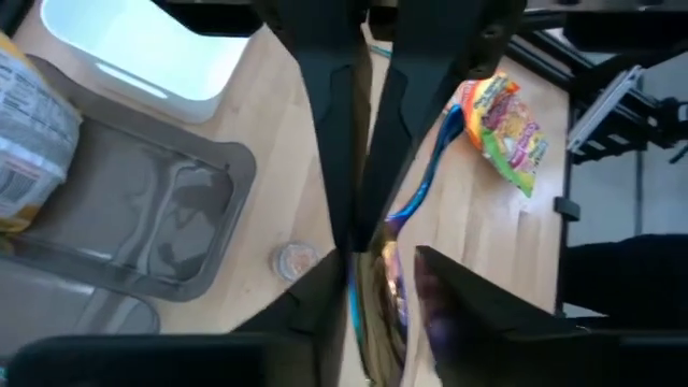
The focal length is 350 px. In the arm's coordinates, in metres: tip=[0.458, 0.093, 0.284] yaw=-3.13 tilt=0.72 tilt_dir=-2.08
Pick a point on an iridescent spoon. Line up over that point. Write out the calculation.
Iridescent spoon: pixel (376, 277)
Where the gripper would land: (379, 257)
Error right in the image ≈ -0.004 m
Error up in the image ≈ -0.007 m
Image right, in the arm's axes = (cos(yaw), sin(yaw)) = (cos(-3.13), sin(-3.13)) = (-1.000, -0.012)
Image up, in the arm's axes = (-sin(yaw), cos(yaw)) = (0.012, -1.000)
Move = error right * image right + error up * image up = -0.004 * (-1.000, -0.012) + (-0.007) * (0.012, -1.000) = (0.004, 0.007) m
Target = tip + move = (0.458, 0.093) + (0.004, 0.007) = (0.462, 0.100) m
Length of the move = sqrt(0.004^2 + 0.007^2) = 0.008 m
Already lined up (within 0.02 m)? 0.008 < 0.02, so yes
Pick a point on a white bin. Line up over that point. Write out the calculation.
White bin: pixel (163, 65)
Where the gripper would land: (379, 257)
Error right in the image ≈ -0.106 m
Error up in the image ≈ 0.216 m
Image right, in the arm's axes = (cos(yaw), sin(yaw)) = (cos(-3.13), sin(-3.13)) = (-1.000, -0.012)
Image up, in the arm's axes = (-sin(yaw), cos(yaw)) = (0.012, -1.000)
Move = error right * image right + error up * image up = -0.106 * (-1.000, -0.012) + 0.216 * (0.012, -1.000) = (0.109, -0.215) m
Target = tip + move = (0.458, 0.093) + (0.109, -0.215) = (0.567, -0.122) m
Length of the move = sqrt(0.109^2 + (-0.215)^2) = 0.241 m
Already lined up (within 0.02 m)? 0.241 >= 0.02, so no
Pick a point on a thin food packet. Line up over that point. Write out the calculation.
Thin food packet: pixel (502, 128)
Where the gripper would land: (379, 257)
Error right in the image ≈ 0.313 m
Error up in the image ≈ 0.202 m
Image right, in the arm's axes = (cos(yaw), sin(yaw)) = (cos(-3.13), sin(-3.13)) = (-1.000, -0.012)
Image up, in the arm's axes = (-sin(yaw), cos(yaw)) = (0.012, -1.000)
Move = error right * image right + error up * image up = 0.313 * (-1.000, -0.012) + 0.202 * (0.012, -1.000) = (-0.311, -0.206) m
Target = tip + move = (0.458, 0.093) + (-0.311, -0.206) = (0.147, -0.113) m
Length of the move = sqrt((-0.311)^2 + (-0.206)^2) = 0.373 m
Already lined up (within 0.02 m)? 0.373 >= 0.02, so no
